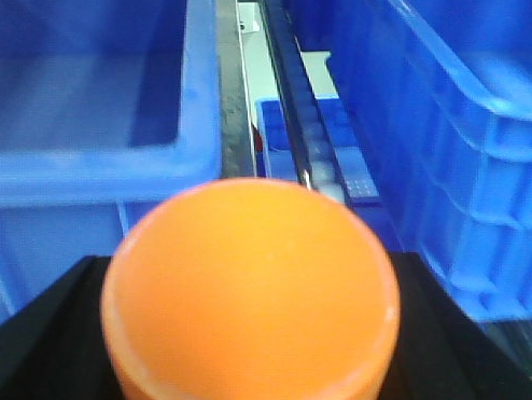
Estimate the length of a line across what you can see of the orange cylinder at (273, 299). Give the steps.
Actual size ≈ 4.5 cm
Endpoints: (101, 299), (397, 299)
Size in pixels = 397 − 101 = 296 px
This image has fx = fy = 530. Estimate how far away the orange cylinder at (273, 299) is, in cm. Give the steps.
Distance = focal length × actual size / size in pixels = 530 × 4.5 / 296 = 8.1 cm
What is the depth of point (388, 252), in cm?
10.5
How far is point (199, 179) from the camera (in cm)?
21.2
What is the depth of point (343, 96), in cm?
57.9
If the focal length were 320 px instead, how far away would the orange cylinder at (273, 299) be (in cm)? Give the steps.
Distance = focal length × actual size / size in pixels = 320 × 4.5 / 296 = 4.9 cm
